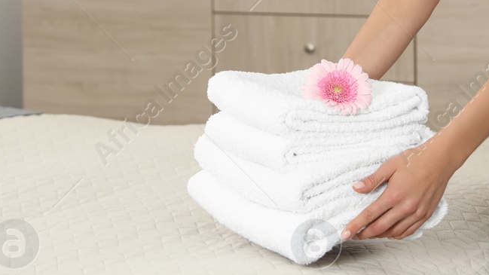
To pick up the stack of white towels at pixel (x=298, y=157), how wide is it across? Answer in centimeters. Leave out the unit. 29.6
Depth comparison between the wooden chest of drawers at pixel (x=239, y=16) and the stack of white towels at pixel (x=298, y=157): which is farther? wooden chest of drawers
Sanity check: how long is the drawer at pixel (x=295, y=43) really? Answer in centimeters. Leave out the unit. 50.2
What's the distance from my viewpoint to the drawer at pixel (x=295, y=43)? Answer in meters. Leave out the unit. 3.647
